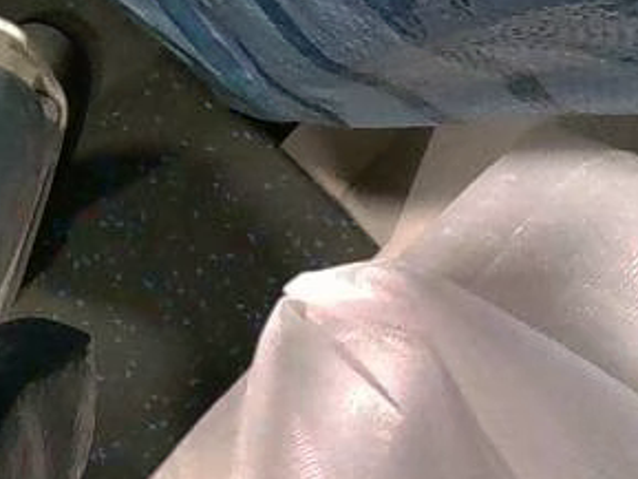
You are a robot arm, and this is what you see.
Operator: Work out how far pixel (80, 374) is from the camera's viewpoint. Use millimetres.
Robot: 89 mm
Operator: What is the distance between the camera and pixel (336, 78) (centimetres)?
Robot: 24.2 cm
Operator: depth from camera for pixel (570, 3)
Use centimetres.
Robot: 15.3 cm
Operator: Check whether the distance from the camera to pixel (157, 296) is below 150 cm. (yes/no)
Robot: Yes
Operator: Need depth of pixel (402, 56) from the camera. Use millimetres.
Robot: 212 mm
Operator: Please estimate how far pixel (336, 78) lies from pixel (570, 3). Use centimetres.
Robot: 9.7 cm
